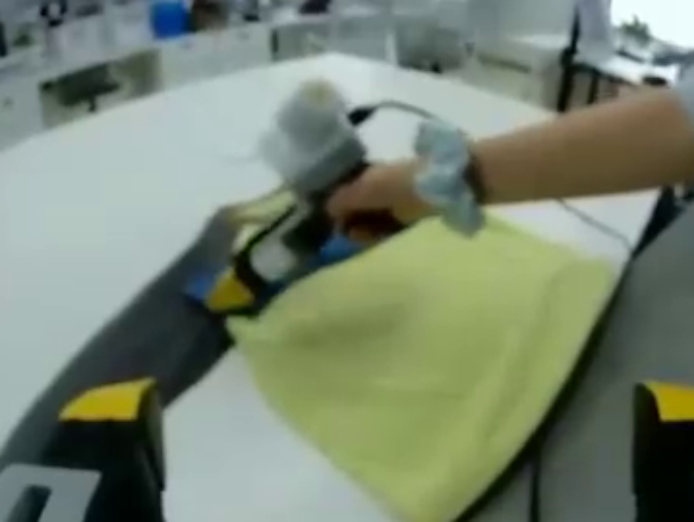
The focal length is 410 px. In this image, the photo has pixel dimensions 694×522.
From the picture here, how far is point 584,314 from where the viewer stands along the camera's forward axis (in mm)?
374

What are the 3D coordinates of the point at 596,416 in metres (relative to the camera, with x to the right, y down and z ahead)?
(0.207, 0.141, 0.287)

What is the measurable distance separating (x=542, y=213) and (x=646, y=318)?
0.740ft

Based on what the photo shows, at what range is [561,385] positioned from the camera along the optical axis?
31.3cm

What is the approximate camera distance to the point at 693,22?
242.1 centimetres

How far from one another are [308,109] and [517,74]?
5.057 m

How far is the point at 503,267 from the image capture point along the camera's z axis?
437 millimetres

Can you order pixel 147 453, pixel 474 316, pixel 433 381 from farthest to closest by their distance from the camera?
pixel 474 316
pixel 433 381
pixel 147 453

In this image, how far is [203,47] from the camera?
7.191 ft

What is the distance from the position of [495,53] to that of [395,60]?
2968 mm

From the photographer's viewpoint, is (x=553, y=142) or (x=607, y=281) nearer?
(x=553, y=142)

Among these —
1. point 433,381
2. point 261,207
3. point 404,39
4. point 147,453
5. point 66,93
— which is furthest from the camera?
point 404,39

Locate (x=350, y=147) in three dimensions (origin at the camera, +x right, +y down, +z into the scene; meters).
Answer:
(0.002, -0.082, 0.291)

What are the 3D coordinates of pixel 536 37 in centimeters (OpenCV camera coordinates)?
(128.2, -152.4, 230.2)

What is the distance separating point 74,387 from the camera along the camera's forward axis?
30.8 centimetres

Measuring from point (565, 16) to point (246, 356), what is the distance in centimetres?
521.3

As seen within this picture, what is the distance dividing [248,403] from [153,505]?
0.250m

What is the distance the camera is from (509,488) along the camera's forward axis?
25.0 cm

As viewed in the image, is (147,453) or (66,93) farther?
(66,93)

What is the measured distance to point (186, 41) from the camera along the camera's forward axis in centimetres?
210.2

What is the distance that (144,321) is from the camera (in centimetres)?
37.9

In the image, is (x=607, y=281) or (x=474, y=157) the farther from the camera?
(x=607, y=281)

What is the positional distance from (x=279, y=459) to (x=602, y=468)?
247mm
